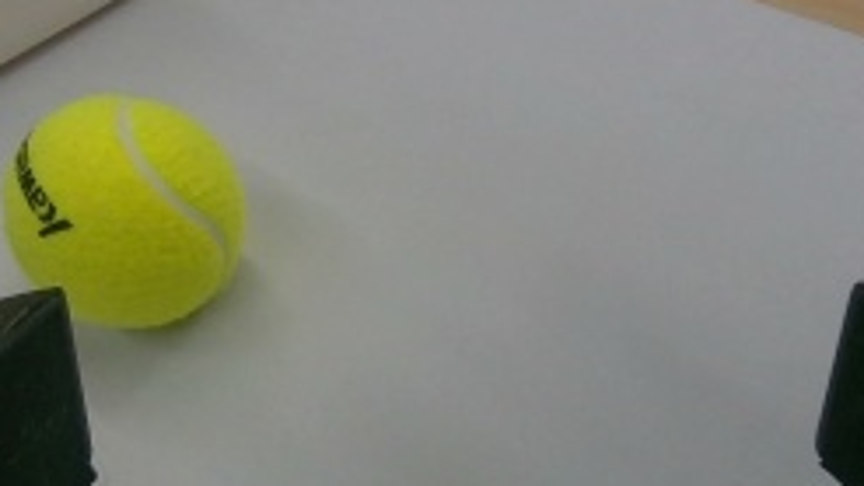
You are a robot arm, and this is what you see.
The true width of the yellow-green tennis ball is 6.1 cm.
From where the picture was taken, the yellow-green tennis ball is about 19.1 cm away.
